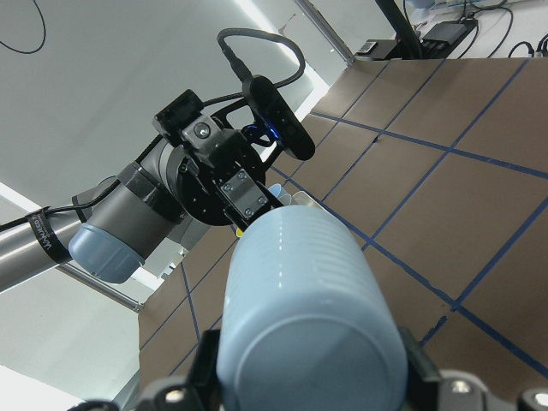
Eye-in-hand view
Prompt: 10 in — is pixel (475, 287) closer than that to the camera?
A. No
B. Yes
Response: A

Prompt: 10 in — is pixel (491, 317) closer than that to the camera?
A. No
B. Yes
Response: A

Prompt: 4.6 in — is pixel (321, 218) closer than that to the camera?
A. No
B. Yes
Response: A

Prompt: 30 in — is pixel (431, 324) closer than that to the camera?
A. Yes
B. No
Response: A

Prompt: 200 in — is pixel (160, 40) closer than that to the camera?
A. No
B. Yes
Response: B

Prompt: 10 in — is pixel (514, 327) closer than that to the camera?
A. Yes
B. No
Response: B

